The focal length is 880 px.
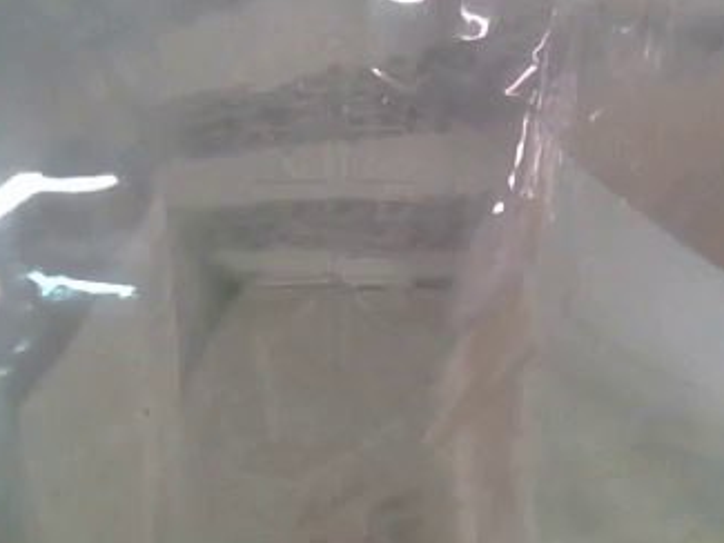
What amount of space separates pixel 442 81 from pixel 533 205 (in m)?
0.035

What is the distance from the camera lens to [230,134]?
194 mm

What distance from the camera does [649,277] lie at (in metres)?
0.204

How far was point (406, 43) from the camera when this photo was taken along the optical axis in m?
0.188

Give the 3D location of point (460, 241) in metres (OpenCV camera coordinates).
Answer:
(0.023, -0.007, 0.201)

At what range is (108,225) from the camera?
0.188 meters

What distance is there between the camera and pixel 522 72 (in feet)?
0.632

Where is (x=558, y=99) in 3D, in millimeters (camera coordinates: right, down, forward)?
(44, -39, 194)

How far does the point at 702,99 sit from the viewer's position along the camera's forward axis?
188 millimetres

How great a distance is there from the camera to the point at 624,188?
19.9 centimetres

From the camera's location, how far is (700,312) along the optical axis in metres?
0.205

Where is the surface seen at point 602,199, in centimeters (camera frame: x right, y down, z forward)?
(5.6, -1.7, 20.1)

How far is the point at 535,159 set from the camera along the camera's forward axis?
19.7 cm
